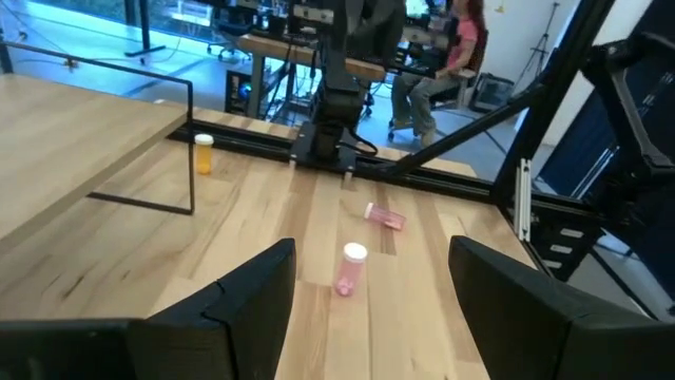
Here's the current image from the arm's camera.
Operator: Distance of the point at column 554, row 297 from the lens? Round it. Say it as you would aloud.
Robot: Seven centimetres
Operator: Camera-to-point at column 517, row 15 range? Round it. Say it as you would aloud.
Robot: Three hundred ninety-eight centimetres
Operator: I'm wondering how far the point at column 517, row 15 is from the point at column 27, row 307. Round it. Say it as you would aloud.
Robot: Four hundred eighty-nine centimetres
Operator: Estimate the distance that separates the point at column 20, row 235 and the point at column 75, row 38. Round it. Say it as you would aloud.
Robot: Four hundred sixty-three centimetres
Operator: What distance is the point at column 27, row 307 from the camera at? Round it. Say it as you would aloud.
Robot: Thirty-one centimetres
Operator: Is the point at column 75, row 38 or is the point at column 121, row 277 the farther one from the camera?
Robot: The point at column 75, row 38
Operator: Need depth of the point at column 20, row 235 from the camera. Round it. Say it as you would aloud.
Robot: Twenty centimetres
